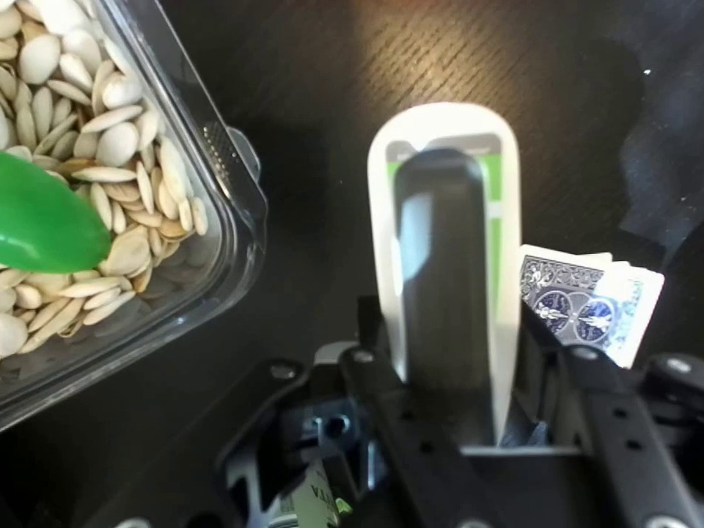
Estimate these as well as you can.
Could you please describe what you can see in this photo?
A robot gripper is holding a long white item with a dark grey centre and some green on it above a dark table. To the left is a clear plastic container of pale seeds with something green and shiny resting in it. To the right are some playing cards with a patterned back showing.
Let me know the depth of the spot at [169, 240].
188 millimeters
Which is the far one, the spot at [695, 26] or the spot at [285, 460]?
The spot at [695, 26]
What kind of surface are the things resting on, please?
A dark wooden table
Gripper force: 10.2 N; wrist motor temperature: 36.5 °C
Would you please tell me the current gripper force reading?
The gripper force reading is 10.2 N.
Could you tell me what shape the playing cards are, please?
Rectangular, with rounded corners
